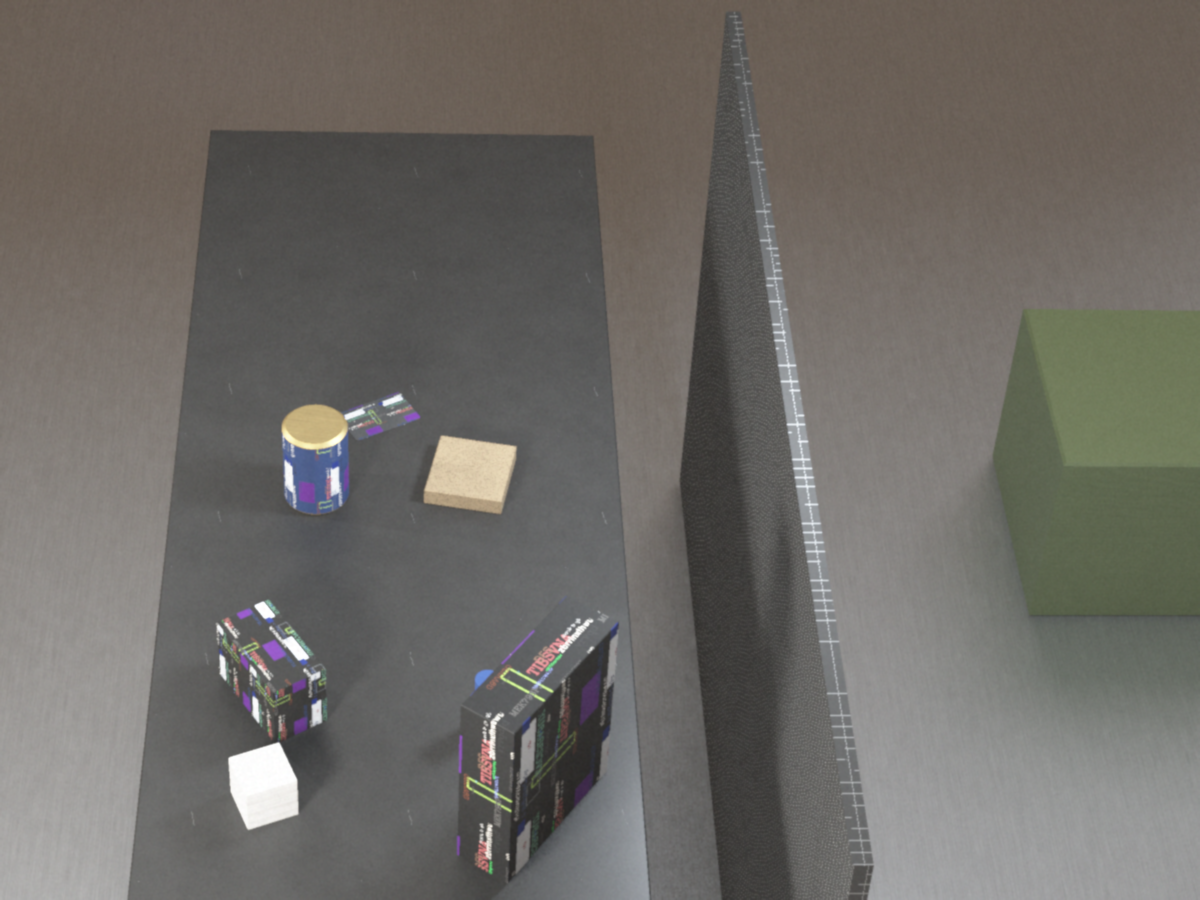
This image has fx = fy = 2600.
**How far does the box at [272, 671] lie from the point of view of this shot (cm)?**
I'd estimate 269 cm.

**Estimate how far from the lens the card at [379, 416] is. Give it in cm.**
About 311 cm.

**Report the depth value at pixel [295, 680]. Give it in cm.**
That's 268 cm.

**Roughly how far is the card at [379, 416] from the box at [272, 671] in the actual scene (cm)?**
50 cm

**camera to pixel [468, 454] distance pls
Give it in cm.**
About 304 cm.

